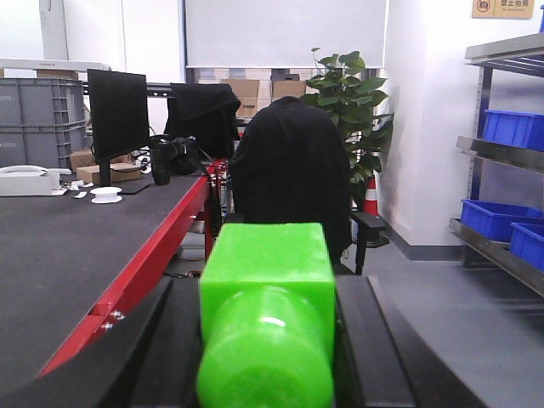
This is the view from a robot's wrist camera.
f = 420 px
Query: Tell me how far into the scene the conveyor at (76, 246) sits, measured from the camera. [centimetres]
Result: ~111.1 centimetres
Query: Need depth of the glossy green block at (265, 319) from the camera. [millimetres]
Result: ~84 millimetres
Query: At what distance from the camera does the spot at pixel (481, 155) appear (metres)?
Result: ~2.350 metres
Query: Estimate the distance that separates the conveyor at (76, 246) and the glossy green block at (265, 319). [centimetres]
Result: ~114.2 centimetres
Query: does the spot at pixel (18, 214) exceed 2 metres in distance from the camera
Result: Nope
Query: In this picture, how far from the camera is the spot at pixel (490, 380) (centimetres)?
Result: ~170.9 centimetres
